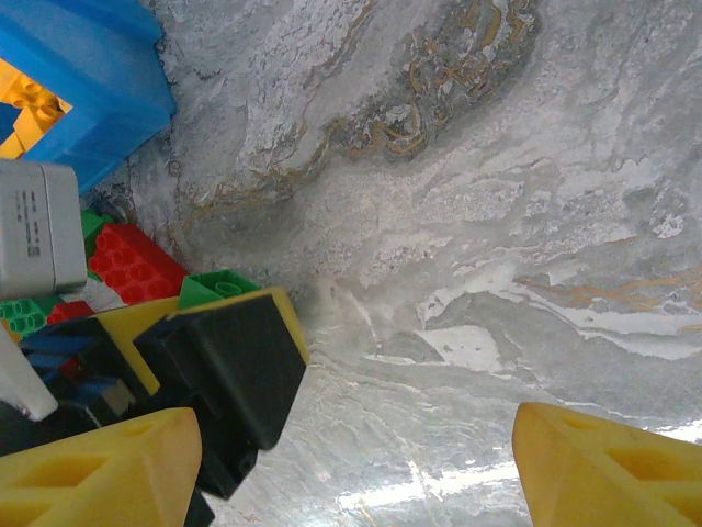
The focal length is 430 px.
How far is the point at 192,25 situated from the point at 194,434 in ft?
0.739

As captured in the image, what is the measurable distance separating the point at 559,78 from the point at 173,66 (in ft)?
0.661

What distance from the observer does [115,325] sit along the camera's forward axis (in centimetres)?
18.9

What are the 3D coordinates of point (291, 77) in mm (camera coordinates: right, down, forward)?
(-30, -92, 209)

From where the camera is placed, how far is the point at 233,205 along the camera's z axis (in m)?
0.233

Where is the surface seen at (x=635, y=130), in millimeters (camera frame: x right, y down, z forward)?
(101, -48, 151)

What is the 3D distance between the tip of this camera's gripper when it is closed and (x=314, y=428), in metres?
0.142

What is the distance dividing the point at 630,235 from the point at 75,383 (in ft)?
0.645

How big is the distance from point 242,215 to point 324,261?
0.055 metres

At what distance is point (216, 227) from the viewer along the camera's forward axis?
239 millimetres

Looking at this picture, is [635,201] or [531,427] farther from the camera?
[635,201]

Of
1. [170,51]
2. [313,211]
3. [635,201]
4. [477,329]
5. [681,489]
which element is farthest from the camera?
[170,51]

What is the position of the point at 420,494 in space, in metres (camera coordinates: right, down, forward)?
(0.032, 0.109, 0.202)

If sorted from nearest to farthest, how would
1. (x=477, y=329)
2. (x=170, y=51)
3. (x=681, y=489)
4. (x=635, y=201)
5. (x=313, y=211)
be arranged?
(x=681, y=489) < (x=635, y=201) < (x=477, y=329) < (x=313, y=211) < (x=170, y=51)

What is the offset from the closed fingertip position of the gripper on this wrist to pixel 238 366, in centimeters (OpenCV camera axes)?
(-4.1, 0.0, 5.7)

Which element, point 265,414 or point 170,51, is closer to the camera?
point 265,414

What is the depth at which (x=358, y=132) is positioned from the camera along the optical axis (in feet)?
0.646

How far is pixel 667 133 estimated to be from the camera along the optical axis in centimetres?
14.7

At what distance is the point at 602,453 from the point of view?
0.068 meters

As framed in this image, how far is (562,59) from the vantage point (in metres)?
0.159

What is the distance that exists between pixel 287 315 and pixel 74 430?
8.0 centimetres

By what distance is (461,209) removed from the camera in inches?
7.10

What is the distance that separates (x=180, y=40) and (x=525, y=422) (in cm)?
25.4

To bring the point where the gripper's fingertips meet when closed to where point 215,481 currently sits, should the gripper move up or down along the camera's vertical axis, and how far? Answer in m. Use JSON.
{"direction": "down", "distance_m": 0.038}

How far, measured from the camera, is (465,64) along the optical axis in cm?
17.4

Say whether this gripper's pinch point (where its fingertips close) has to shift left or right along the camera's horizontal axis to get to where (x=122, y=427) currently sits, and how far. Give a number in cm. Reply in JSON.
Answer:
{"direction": "left", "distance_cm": 4.5}

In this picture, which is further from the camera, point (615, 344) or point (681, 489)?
point (615, 344)
